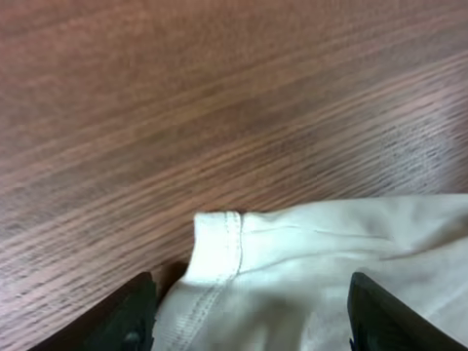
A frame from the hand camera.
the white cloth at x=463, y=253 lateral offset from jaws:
8.4 centimetres to the right
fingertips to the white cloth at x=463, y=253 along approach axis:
2.9 centimetres
